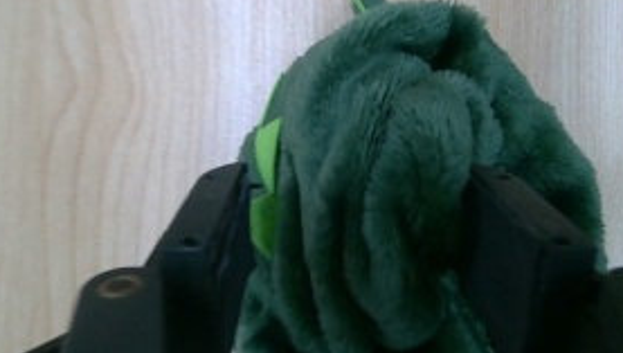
how far away is point [10, 257] from the camera in this shot
Use cm.
Its depth is about 20.2 centimeters.
If I drew a straight line from point [10, 257] to point [163, 196], how long would it be in cm?
Straight line: 7.2 centimeters.
How much is the distance from point [106, 52] to point [176, 189] in cm?
Approximately 6.3 centimeters.
Find the real distance, not the image one, between point [14, 295] and point [567, 178]. Use cm.
Roughly 21.1 centimeters.
